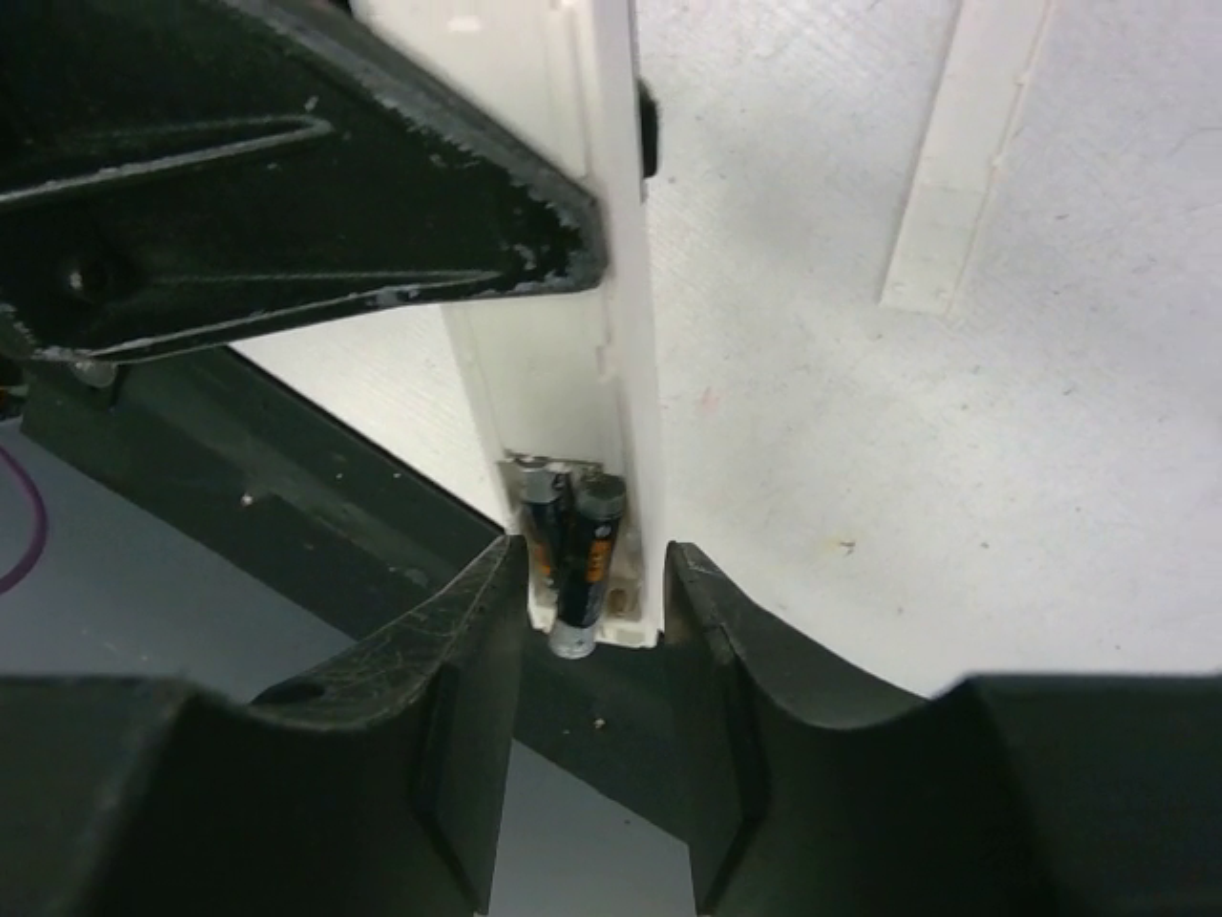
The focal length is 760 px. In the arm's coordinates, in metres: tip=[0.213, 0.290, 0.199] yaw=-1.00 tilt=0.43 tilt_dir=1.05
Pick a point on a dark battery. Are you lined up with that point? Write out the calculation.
Dark battery: at (600, 495)
Going straight down, the gripper lands at: (592, 550)
Gap right in the image ≈ 0.004 m
Gap up in the image ≈ 0.018 m
Image right, in the arm's axes = (cos(yaw), sin(yaw)) = (cos(-1.00), sin(-1.00)) = (0.540, -0.841)
Image up, in the arm's axes = (-sin(yaw), cos(yaw)) = (0.841, 0.540)
Move = gap right × image right + gap up × image up = 0.004 × (0.540, -0.841) + 0.018 × (0.841, 0.540) = (0.017, 0.006) m
New position = tip + move = (0.213, 0.290) + (0.017, 0.006) = (0.230, 0.296) m
Distance to move = √(0.017² + 0.006²) = 0.018 m
Lined up (within 0.02 m)? 0.018 < 0.02, so yes
